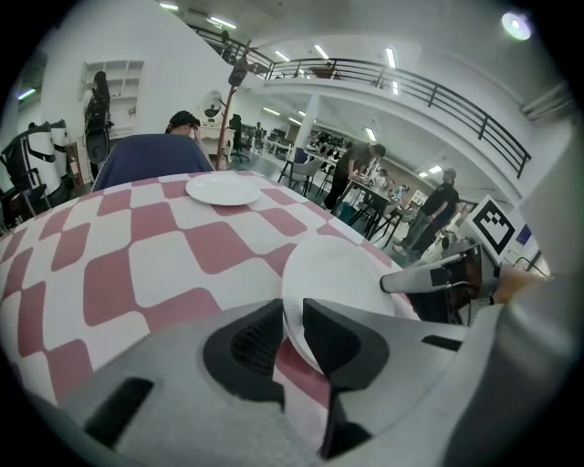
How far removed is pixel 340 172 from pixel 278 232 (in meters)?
2.125

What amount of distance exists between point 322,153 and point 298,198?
4.131 meters

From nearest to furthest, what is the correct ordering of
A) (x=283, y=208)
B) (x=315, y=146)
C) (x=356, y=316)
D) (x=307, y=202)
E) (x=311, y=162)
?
(x=356, y=316), (x=283, y=208), (x=307, y=202), (x=311, y=162), (x=315, y=146)

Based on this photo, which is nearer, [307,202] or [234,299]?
[234,299]

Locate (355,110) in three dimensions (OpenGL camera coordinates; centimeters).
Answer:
(172.1, 333.8, -283.0)

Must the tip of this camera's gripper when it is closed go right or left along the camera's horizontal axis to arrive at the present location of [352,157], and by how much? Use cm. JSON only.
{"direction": "right", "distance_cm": 84.5}

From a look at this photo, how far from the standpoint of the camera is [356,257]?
0.530ft

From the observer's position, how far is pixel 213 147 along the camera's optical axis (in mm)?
2704

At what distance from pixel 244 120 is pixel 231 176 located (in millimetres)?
5437

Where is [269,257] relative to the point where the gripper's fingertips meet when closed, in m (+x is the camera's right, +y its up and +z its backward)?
(-0.038, 0.021, -0.066)

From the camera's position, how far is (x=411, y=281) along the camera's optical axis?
122 millimetres

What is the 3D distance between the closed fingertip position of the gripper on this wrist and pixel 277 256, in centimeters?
8.0

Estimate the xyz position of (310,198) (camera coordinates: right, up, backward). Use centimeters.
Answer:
(37.4, 70.3, -274.9)

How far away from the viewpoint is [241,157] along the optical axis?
3434mm

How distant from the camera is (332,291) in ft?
0.449

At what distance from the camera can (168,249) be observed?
129 mm

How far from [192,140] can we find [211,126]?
288.9cm

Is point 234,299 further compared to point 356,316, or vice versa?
point 234,299

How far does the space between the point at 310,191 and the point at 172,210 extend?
10.465ft

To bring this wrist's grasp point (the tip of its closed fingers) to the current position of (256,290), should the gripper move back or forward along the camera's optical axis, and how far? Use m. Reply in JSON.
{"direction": "forward", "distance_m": 0.025}

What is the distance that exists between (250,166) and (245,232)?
3578 millimetres

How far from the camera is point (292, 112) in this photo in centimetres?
394.1

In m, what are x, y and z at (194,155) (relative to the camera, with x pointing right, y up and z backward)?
(-0.340, 0.270, -0.384)

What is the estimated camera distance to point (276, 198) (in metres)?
0.327

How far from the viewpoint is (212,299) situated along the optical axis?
11.1cm

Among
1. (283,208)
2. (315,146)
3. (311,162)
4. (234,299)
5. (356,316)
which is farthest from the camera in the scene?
(315,146)

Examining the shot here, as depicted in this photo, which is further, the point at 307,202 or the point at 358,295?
the point at 307,202
